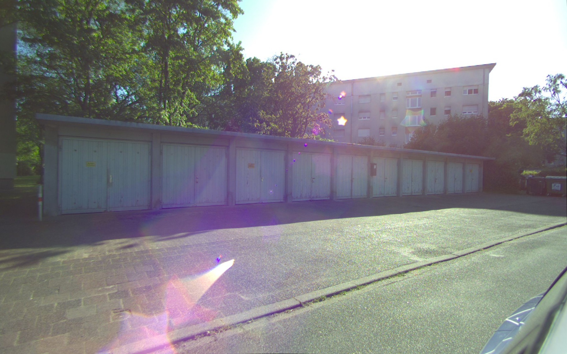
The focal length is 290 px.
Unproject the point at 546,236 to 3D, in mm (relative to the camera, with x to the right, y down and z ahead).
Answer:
(6602, 1505, 7255)

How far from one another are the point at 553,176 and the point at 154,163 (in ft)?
86.2

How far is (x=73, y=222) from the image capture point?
24.4 feet

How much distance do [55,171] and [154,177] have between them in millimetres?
2698

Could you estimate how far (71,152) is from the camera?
8.85 meters

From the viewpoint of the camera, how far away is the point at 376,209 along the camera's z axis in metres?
11.9

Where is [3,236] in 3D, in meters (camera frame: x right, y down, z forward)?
(-5.54, 1.21, 5.88)

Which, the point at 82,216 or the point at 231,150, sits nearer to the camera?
the point at 82,216

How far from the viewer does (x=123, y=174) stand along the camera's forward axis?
31.7 ft

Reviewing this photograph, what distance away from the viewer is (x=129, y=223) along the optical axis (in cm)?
743

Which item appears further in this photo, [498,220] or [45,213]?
[498,220]

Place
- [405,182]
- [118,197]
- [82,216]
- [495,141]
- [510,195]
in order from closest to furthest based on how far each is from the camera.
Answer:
[82,216] < [118,197] < [405,182] < [510,195] < [495,141]

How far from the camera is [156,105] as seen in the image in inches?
605

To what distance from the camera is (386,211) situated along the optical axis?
11.1 m

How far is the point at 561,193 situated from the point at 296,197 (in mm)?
21150

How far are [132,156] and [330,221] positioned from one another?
6775 millimetres

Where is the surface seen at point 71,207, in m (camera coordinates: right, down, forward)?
(-6.30, 0.99, 8.86)

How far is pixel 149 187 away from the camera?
33.2 feet

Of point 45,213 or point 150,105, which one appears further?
point 150,105

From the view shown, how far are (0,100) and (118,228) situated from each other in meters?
14.6

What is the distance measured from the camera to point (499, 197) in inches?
715

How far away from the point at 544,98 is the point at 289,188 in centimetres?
4622

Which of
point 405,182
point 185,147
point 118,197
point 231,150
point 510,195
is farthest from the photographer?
point 510,195
